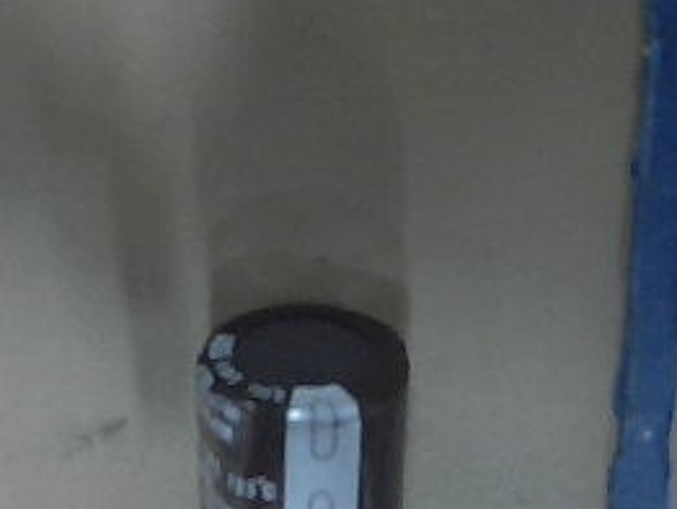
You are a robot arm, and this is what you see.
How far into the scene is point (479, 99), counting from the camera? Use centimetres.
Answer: 16.3 centimeters
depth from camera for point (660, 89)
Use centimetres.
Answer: 16.1 centimeters
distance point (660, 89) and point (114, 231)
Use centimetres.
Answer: 8.0 centimeters
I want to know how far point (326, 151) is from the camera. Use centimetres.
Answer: 16.8 centimeters
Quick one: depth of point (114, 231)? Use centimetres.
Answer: 17.5 centimeters
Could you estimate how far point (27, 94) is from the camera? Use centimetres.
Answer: 16.7 centimeters
